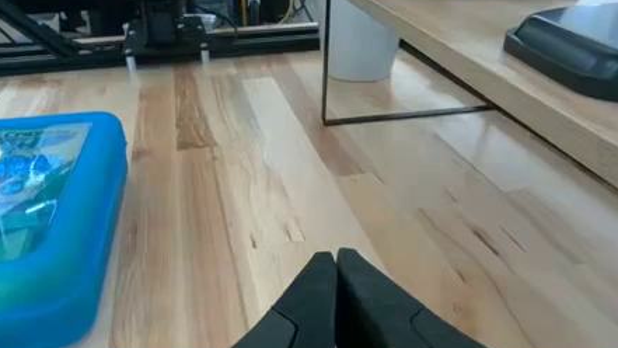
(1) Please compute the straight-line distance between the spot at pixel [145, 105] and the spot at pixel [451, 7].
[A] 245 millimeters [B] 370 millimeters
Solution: [B]
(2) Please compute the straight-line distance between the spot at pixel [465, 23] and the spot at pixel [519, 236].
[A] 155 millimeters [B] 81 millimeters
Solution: [A]
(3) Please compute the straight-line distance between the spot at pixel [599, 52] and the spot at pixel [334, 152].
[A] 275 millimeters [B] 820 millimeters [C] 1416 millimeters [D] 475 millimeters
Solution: [A]
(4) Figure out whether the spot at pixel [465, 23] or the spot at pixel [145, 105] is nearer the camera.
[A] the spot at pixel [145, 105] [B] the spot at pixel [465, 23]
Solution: [B]
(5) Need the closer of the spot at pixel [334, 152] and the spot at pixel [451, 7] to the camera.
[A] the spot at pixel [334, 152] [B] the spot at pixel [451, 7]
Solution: [B]
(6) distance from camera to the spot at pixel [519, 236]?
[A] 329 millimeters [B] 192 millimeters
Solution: [A]
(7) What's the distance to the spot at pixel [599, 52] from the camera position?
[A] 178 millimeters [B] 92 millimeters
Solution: [A]
